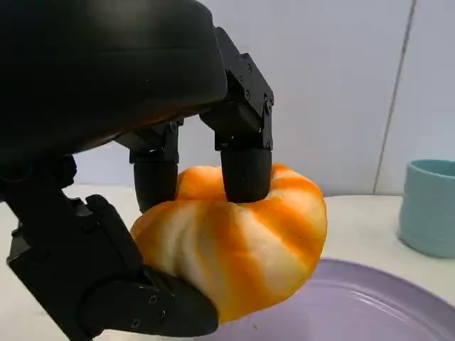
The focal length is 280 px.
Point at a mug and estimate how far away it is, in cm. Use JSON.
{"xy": [427, 214], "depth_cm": 32.8}
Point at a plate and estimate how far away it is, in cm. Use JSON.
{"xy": [352, 302], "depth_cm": 24.7}
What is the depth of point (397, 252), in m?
0.34
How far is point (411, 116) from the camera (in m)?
0.46
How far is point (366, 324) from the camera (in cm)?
22.9
